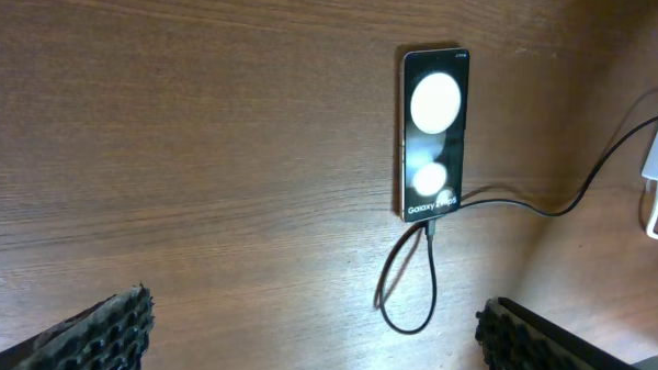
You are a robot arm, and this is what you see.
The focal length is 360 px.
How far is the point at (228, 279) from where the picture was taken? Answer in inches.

Its depth is about 12.6 inches.

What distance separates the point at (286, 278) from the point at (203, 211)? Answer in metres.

Somewhere around 0.106 metres.

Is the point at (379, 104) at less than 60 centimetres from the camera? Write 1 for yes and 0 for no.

1

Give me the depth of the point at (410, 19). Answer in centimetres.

Approximately 30.7 centimetres.

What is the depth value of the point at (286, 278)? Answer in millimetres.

It's about 343 millimetres away.

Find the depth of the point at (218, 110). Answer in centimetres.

It's 27.3 centimetres away.

